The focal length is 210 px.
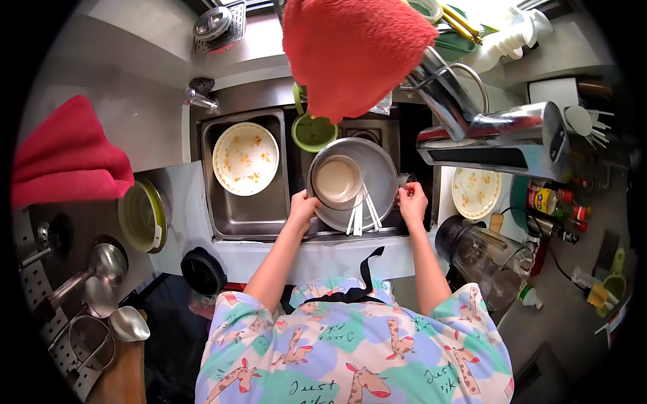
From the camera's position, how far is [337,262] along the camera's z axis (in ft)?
1.791

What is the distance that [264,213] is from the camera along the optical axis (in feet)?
2.204

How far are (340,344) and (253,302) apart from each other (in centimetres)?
19.0

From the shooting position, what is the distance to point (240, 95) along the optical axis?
460 mm

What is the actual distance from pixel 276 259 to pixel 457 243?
1.428 feet

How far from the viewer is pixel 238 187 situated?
1.852 ft

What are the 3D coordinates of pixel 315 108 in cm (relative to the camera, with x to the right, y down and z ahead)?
(-1.4, -9.5, 19.7)

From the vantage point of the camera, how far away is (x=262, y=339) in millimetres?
256

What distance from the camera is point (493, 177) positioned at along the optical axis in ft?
1.600

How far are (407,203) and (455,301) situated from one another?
0.277 metres

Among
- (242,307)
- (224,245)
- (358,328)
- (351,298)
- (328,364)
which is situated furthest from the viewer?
(224,245)

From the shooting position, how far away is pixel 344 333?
9.87 inches

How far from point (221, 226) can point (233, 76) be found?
1.453 feet

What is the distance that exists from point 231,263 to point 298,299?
238mm

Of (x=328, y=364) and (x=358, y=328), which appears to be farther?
(x=358, y=328)

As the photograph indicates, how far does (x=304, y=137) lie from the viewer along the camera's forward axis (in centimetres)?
58.7

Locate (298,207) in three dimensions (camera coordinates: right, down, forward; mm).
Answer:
(-73, 16, 508)

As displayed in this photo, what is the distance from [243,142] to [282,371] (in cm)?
56.4

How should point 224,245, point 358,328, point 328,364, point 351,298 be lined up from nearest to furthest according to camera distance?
point 328,364, point 358,328, point 351,298, point 224,245

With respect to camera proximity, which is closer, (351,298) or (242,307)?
(242,307)

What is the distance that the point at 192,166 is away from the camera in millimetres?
485

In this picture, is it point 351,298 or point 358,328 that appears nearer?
point 358,328

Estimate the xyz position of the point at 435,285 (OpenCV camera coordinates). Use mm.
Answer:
(242, 191, 397)
